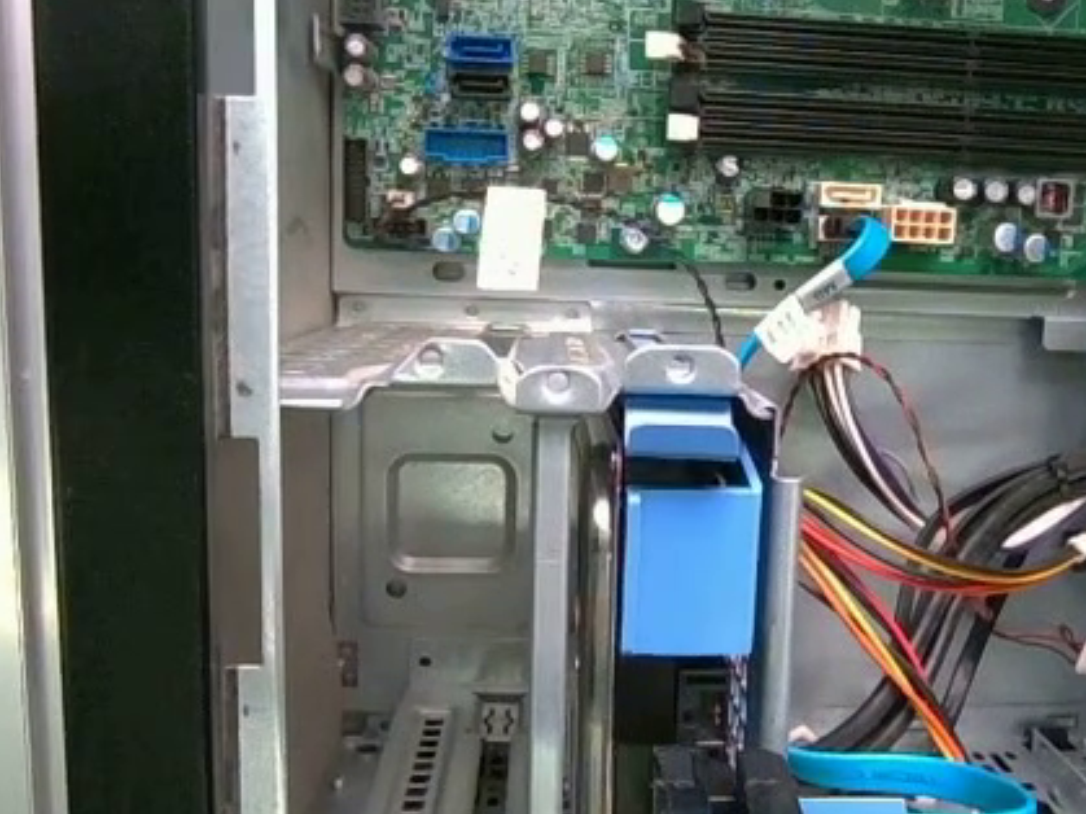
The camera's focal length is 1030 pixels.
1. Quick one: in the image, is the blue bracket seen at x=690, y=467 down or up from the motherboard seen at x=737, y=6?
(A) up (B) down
(B) down
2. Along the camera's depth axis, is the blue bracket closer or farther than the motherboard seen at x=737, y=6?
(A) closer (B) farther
(A) closer
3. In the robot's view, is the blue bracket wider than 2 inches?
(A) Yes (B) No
(B) No
